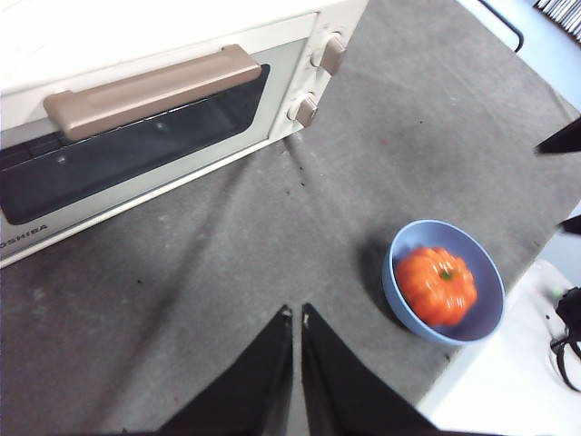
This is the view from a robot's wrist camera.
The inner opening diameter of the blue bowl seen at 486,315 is 13 cm.
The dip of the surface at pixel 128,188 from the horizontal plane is 87°.
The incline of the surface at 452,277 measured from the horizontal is 3°.
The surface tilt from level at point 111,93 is 4°.
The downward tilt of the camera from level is 55°.
